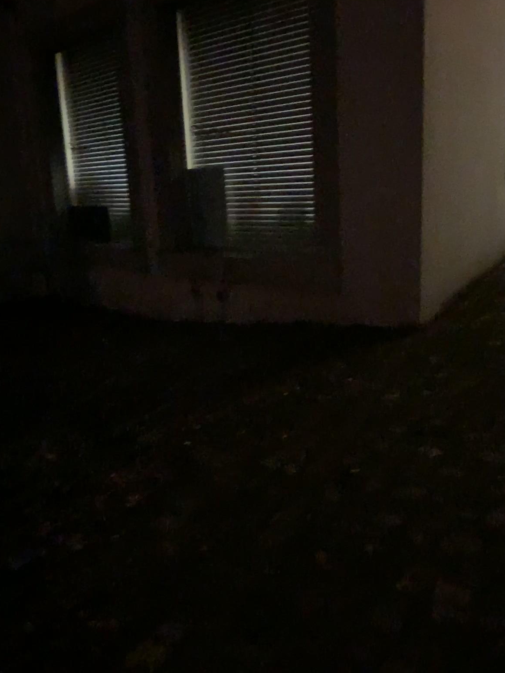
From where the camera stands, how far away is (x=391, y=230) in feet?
12.3

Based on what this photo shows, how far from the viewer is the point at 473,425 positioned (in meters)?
2.63

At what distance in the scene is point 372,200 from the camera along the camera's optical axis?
3823 millimetres

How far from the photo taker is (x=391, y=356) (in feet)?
11.3

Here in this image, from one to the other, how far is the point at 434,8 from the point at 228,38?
1.54 metres

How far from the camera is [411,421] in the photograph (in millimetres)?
2728

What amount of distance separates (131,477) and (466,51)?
3.24 m

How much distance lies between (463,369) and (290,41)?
7.87ft

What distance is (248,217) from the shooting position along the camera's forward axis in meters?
4.92

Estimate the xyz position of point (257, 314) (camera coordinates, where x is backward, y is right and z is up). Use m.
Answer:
(-4.53, 0.04, 0.14)

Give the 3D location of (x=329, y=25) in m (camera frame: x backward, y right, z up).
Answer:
(-3.76, 0.42, 1.71)

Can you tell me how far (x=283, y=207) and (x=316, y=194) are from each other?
1.55 feet

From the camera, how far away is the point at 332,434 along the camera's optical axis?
8.94 feet

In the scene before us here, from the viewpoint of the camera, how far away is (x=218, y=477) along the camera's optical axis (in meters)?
2.52

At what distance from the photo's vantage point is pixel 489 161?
15.3 feet

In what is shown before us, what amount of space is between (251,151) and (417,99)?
150 cm

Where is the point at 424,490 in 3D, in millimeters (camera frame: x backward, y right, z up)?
(-2232, 555, -497)
